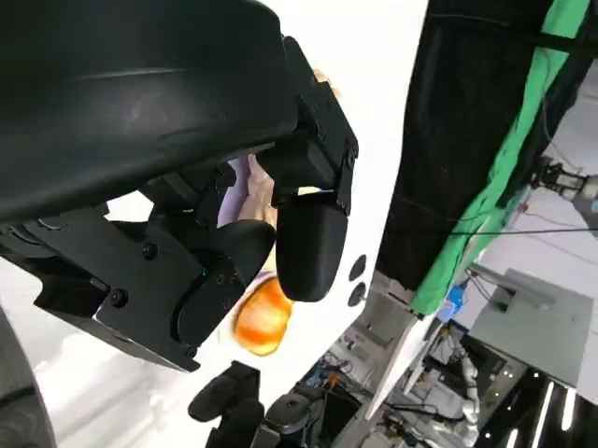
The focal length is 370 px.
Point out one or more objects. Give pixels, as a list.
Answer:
- towel [266, 191]

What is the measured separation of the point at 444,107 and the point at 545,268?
4.439 feet

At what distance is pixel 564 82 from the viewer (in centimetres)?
88.9

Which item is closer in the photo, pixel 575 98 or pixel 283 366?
pixel 283 366

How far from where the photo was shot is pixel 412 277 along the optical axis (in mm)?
1007

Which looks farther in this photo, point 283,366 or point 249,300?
point 283,366

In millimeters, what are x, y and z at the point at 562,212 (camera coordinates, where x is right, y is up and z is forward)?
(1087, 56, 1529)

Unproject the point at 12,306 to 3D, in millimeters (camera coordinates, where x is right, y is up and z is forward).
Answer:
(-174, -49, 217)

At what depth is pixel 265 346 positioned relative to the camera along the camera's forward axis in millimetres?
423

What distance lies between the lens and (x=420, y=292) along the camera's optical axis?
100.6 cm

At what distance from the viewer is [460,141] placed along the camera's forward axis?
82.4 cm

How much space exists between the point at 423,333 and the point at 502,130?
89.1cm

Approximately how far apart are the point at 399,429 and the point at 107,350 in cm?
281.2

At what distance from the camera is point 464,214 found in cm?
87.3

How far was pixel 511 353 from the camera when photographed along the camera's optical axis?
3.848 ft

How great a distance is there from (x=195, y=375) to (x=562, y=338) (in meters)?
1.23

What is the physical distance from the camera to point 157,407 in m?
0.37

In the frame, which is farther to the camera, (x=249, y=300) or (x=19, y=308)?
(x=249, y=300)
